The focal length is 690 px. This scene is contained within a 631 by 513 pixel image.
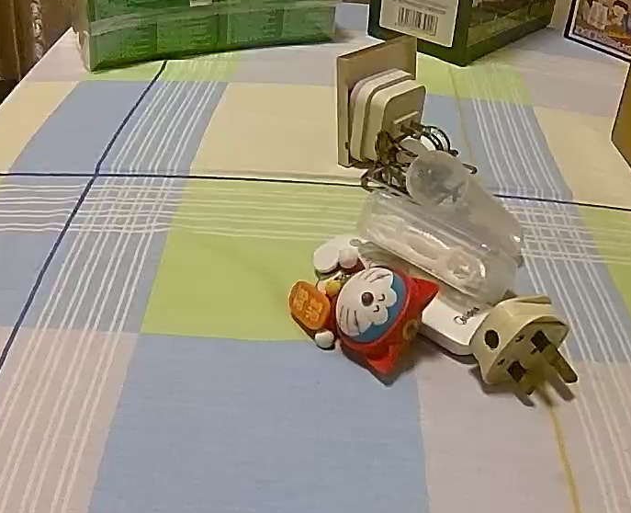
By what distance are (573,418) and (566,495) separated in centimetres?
5.0

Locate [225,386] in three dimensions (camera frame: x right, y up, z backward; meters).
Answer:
(-0.045, -0.063, -0.332)

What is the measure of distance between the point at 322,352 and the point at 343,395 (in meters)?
0.031

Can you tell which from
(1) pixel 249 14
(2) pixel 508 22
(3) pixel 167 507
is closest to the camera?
(3) pixel 167 507

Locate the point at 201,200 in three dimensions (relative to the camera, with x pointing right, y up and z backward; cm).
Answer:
(-7.9, 3.9, -47.1)

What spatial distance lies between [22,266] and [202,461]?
0.194 meters

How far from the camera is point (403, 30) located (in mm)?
729

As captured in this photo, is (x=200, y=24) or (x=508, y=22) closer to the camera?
(x=200, y=24)

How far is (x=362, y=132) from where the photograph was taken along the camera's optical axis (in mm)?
492

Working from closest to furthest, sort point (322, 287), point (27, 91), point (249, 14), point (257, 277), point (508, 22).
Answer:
point (322, 287), point (257, 277), point (27, 91), point (249, 14), point (508, 22)

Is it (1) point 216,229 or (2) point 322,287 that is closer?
(2) point 322,287

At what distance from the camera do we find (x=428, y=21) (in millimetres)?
702

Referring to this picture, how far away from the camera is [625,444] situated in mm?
312

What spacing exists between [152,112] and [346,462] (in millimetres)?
388

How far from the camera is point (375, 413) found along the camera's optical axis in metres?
0.323

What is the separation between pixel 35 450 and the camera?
0.958ft

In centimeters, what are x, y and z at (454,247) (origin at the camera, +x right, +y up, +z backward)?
(7.4, 0.6, -36.5)

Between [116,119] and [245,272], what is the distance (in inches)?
9.63

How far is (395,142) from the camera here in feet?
1.624

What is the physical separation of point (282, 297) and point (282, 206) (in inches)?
3.86

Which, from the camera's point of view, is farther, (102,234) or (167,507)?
(102,234)

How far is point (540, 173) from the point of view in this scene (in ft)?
1.747

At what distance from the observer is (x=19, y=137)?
1.774 feet
